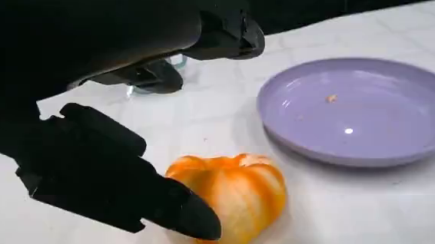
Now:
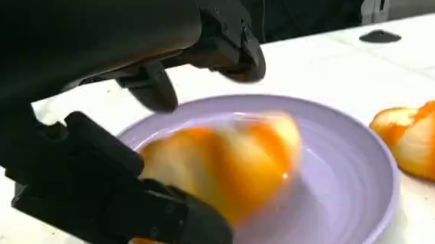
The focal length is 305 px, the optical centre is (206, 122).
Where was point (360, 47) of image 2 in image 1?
out of view
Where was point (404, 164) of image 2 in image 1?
out of view
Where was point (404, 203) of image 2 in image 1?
out of view
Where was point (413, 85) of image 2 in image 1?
out of view
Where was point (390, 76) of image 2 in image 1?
out of view
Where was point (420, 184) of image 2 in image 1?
out of view
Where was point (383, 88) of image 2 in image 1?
out of view
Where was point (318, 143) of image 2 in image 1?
[409, 94]
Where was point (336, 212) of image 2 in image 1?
[422, 134]
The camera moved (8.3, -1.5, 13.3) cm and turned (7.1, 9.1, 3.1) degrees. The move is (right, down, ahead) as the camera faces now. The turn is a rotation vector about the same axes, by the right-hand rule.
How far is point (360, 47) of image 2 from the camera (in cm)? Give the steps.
Match in image 1: out of view, so can't triangulate
Estimated depth ≈ 44.6 cm
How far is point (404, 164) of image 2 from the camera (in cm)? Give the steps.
Match in image 1: out of view, so can't triangulate
Estimated depth ≈ 19.9 cm
